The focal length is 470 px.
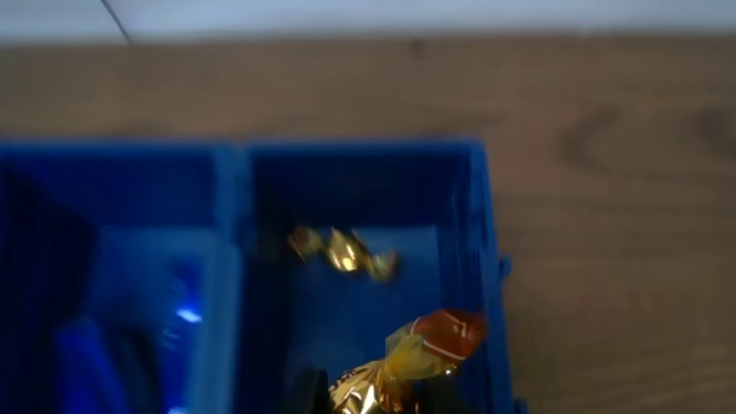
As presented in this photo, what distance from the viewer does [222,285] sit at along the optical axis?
0.545 ft

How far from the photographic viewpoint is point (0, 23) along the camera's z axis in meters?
0.302

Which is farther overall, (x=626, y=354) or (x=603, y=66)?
(x=603, y=66)

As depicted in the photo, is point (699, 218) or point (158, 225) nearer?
point (158, 225)

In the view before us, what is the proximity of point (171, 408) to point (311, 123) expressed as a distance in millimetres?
173

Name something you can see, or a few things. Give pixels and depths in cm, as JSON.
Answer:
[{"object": "resting gold-foil candy", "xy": [342, 251], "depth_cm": 24.5}, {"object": "gripped gold-foil candy", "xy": [388, 391], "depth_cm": 8.0}]

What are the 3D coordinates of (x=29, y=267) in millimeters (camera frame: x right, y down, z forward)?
(-144, 26, 202)

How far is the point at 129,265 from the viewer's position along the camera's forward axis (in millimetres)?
247

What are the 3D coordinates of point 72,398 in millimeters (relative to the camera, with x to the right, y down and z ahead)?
(-120, 78, 190)

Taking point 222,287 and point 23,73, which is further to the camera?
point 23,73

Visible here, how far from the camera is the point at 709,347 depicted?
239 millimetres

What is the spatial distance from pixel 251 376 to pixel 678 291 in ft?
0.756

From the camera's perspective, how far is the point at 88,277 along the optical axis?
0.794 ft

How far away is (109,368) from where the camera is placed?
19.3cm

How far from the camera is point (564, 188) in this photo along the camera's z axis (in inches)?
10.95

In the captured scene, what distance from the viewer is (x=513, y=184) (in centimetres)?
27.8

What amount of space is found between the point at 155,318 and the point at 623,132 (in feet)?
0.970

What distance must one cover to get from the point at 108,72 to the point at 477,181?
25.3 centimetres
